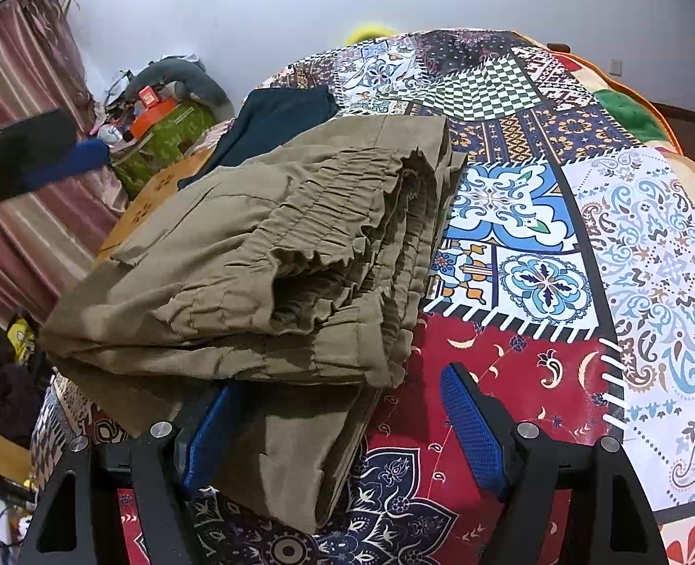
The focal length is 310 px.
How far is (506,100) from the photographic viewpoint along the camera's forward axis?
0.341 metres

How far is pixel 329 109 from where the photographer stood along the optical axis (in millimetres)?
498

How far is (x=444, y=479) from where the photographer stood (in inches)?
3.84

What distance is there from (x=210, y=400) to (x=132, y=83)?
1.942 meters

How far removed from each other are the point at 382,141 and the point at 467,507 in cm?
26.0

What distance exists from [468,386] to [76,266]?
177.9 centimetres

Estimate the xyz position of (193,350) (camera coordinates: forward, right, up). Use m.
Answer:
(0.094, -0.052, -0.023)

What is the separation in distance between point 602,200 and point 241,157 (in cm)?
48.6

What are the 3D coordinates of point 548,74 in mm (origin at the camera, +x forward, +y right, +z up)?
(316, 304, 315)

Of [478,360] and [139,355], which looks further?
[478,360]

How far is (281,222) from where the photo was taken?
0.119 metres

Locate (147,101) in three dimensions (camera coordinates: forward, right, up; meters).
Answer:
(1.142, -1.012, 0.930)

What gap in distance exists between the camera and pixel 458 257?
0.181 metres

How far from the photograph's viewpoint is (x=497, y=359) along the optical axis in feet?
0.430

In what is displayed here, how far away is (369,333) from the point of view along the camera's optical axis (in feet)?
0.304

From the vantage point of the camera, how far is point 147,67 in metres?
1.109

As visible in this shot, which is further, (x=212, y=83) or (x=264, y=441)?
(x=212, y=83)

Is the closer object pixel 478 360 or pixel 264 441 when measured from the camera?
pixel 264 441

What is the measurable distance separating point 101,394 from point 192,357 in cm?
6.8

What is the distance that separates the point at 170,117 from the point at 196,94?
0.681ft

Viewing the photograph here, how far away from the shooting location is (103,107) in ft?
4.043

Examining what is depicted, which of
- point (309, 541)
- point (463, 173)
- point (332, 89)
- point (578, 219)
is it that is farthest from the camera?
point (332, 89)

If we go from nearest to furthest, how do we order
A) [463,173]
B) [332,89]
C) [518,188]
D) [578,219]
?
[578,219] → [518,188] → [463,173] → [332,89]
